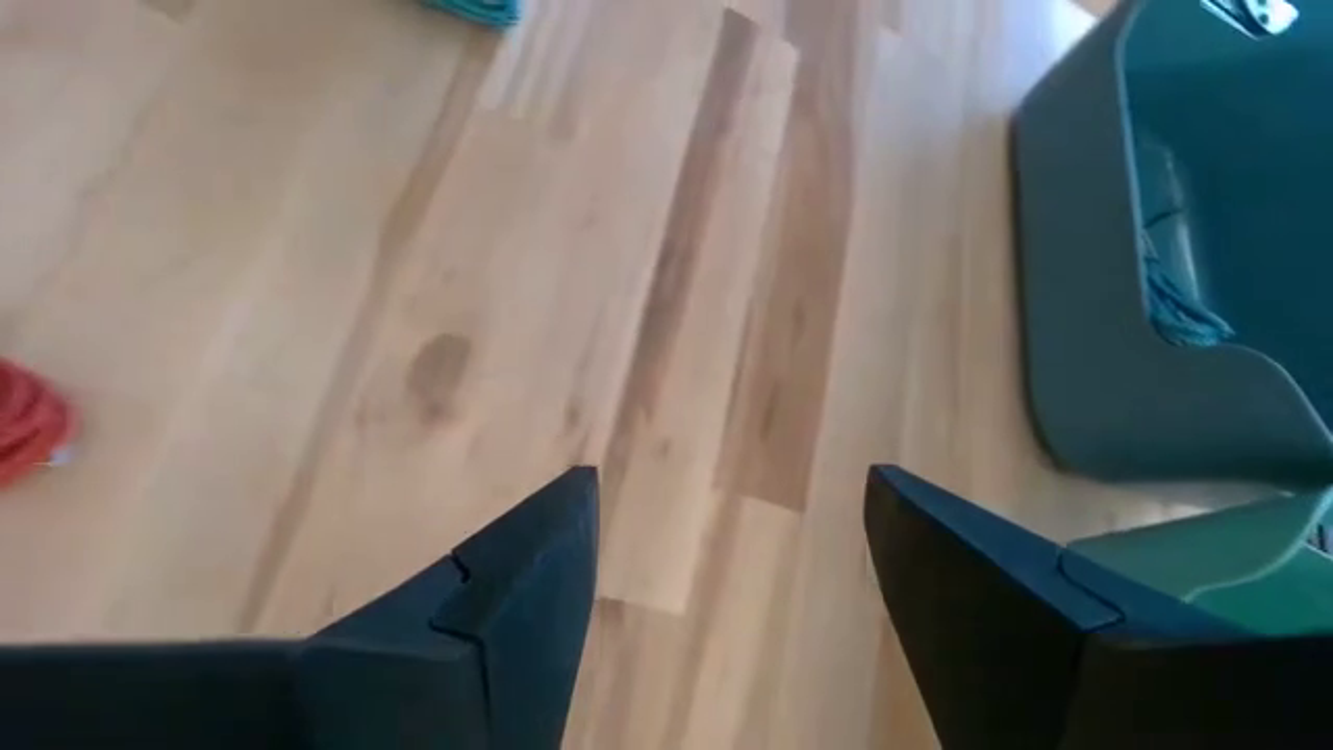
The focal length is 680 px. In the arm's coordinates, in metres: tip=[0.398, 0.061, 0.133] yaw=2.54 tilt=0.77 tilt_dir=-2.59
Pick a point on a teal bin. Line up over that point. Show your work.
Teal bin: pixel (1238, 561)
Where the gripper would land: (556, 552)
Offset right in the picture ≈ 0.208 m
Offset up in the picture ≈ -0.004 m
Picture right, in the arm's axes = (cos(yaw), sin(yaw)) = (cos(2.54), sin(2.54)) = (-0.824, 0.566)
Picture up, in the arm's axes = (-sin(yaw), cos(yaw)) = (-0.566, -0.824)
Move = offset right · picture right + offset up · picture up = 0.208 · (-0.824, 0.566) + (-0.004) · (-0.566, -0.824) = (-0.169, 0.121) m
New position = tip + move = (0.398, 0.061) + (-0.169, 0.121) = (0.229, 0.182) m
Distance to move = √((-0.169)² + 0.121²) = 0.208 m
Already lined up (within 0.02 m)? 0.208 ≥ 0.02, so no
